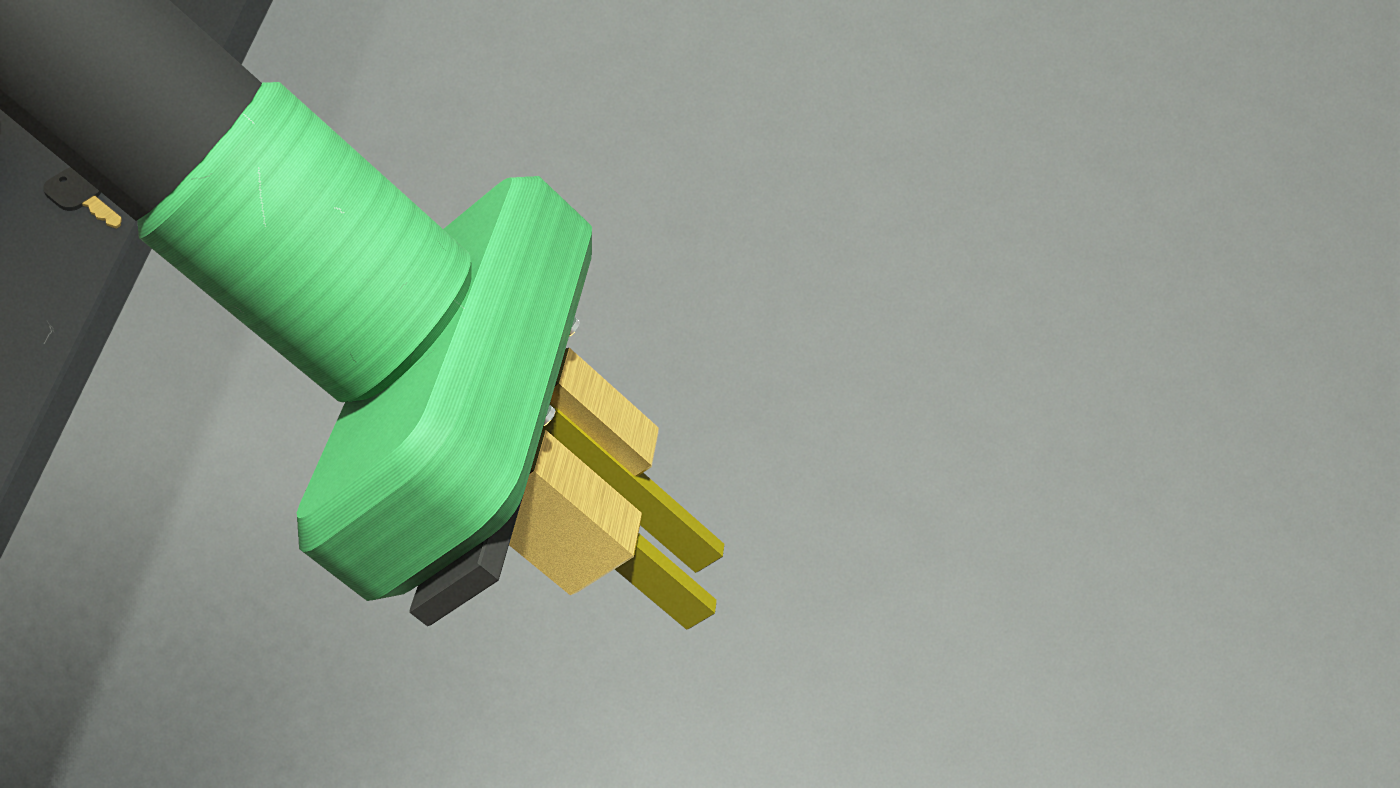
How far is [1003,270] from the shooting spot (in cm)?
211.6

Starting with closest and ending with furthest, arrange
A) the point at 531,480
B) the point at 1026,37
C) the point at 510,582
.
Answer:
the point at 531,480, the point at 510,582, the point at 1026,37

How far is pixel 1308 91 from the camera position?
2.382 metres

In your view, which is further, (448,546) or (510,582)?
(510,582)

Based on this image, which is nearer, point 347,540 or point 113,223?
point 347,540

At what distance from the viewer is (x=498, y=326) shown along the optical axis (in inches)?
14.32

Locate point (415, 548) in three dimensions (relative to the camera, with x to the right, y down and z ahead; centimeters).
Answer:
(-5.8, 3.1, 34.4)

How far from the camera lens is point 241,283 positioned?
352mm

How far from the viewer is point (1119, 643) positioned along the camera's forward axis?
181.4 centimetres

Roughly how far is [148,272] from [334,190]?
171.0 centimetres

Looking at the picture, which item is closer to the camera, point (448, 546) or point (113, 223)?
point (448, 546)

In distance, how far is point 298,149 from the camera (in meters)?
0.349

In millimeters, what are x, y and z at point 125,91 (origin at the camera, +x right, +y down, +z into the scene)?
(-113, -60, 333)

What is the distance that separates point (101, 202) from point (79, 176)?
22 mm

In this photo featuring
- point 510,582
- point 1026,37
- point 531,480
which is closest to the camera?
point 531,480

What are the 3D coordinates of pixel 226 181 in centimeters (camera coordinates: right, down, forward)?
(-9.5, -4.3, 34.1)

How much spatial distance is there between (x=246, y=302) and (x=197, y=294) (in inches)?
65.83

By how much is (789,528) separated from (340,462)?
1514mm

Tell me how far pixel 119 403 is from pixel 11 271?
105.5 cm

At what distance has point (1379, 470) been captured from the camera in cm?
199.4

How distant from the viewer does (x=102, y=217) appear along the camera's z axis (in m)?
0.865

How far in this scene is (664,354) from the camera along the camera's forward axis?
6.487 feet
